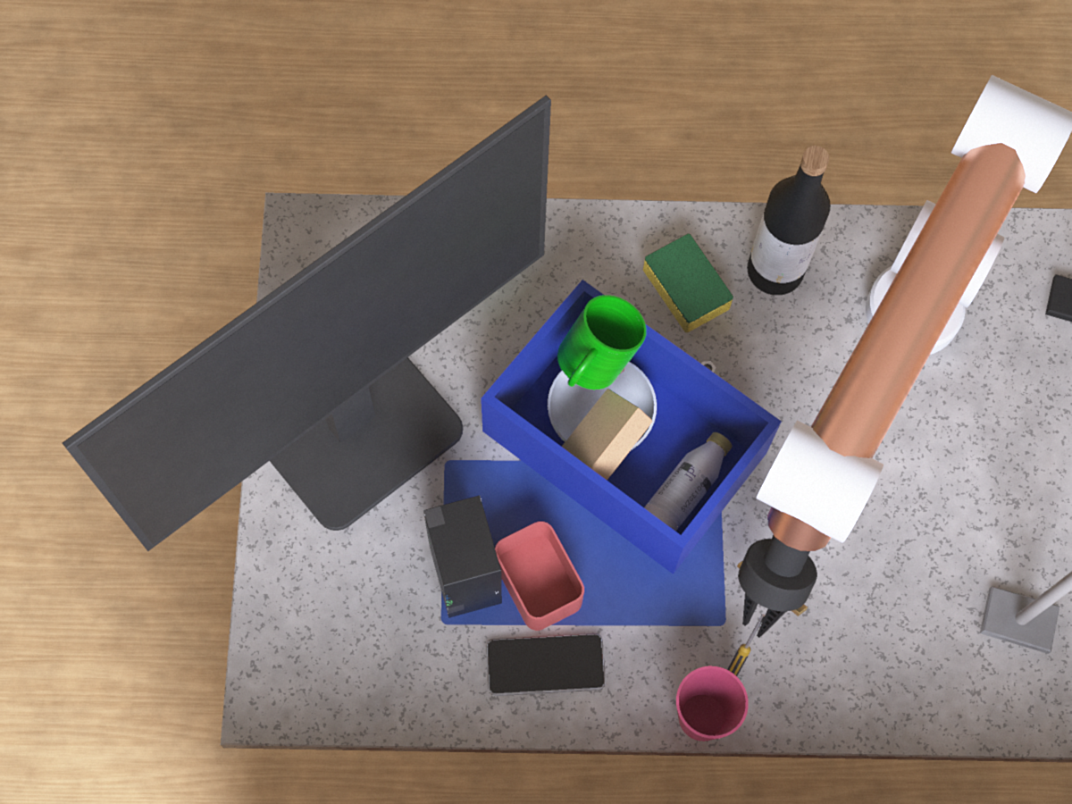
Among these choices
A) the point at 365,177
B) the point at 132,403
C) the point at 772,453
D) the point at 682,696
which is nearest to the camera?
the point at 132,403

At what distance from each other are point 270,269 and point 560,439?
1.467ft

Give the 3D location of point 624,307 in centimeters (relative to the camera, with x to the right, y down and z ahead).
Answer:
(10.7, -11.3, 194.2)

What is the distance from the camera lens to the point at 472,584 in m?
1.846

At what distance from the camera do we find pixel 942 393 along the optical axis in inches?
81.91

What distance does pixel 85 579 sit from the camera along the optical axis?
264.5 cm

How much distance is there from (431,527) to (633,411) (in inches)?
11.18

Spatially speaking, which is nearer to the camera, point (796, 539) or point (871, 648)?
point (796, 539)

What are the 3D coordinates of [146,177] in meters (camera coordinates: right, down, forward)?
(-0.699, -0.403, 2.904)

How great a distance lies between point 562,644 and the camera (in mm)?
1951

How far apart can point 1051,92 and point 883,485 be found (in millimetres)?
1282

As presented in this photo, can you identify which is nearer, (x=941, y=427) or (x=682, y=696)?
(x=682, y=696)

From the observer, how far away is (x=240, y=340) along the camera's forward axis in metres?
1.579

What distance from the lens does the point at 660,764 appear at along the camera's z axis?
100.60 inches

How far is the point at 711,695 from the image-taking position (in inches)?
76.01

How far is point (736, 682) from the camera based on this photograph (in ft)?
6.065

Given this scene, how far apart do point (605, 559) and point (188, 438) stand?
57.0 centimetres
